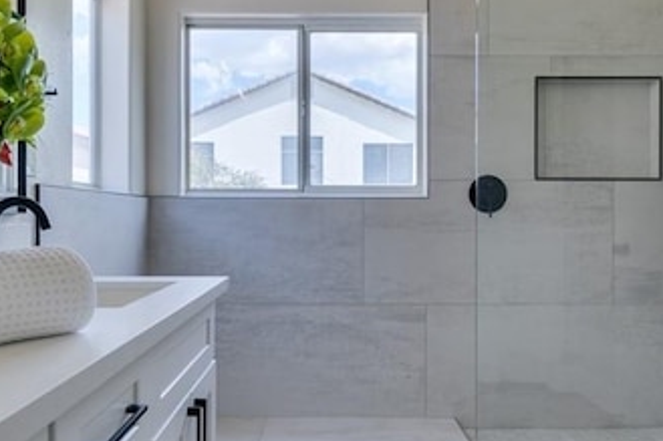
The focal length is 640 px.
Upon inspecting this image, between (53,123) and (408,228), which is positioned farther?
(408,228)

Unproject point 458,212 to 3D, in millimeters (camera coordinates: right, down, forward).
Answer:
(571, -37, 2860)

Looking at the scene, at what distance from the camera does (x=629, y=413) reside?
8.62 feet

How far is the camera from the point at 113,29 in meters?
2.67

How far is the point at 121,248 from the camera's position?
2.55 meters

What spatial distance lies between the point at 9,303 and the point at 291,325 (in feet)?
7.04

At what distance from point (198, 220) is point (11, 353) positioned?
7.11ft

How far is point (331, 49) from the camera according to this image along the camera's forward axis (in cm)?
299

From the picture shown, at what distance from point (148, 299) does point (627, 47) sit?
2244 millimetres

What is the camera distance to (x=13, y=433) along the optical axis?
0.56 m

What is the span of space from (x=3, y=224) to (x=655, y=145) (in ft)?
7.93

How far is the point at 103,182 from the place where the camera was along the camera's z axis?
2.59 metres

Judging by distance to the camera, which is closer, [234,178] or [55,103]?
[55,103]

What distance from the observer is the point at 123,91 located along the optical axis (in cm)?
266

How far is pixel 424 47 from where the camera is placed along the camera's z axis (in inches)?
114

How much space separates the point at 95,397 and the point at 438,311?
2.22m

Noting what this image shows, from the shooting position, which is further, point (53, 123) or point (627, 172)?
point (627, 172)

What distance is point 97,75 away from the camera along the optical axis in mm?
2618

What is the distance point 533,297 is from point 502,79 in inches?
36.3

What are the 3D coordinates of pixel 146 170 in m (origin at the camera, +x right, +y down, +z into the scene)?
(-0.84, -0.23, 2.91)

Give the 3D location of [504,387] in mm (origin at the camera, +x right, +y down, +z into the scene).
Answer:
(712, 686, 2617)
